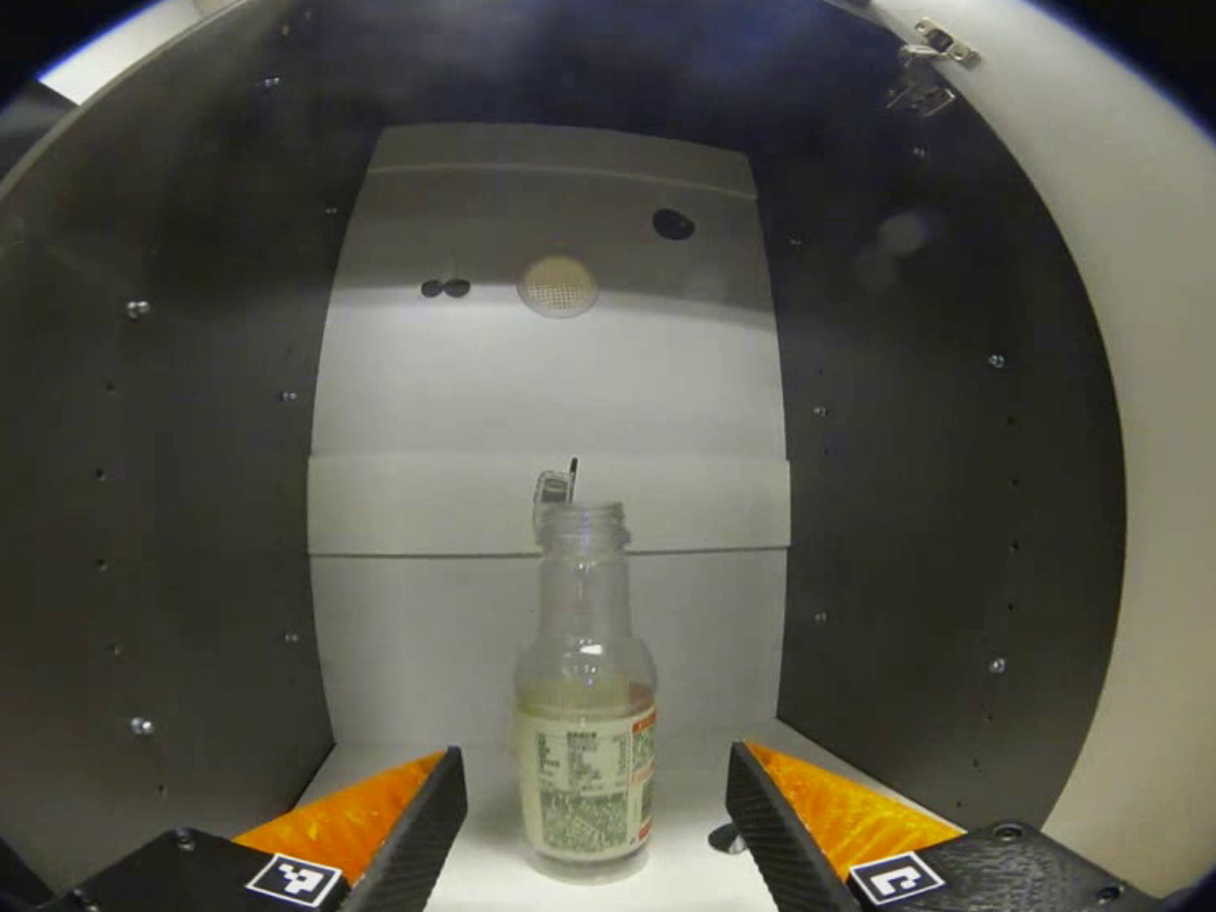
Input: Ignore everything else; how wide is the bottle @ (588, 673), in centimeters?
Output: 5.6 centimeters.
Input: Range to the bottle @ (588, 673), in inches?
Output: 7.7 inches.
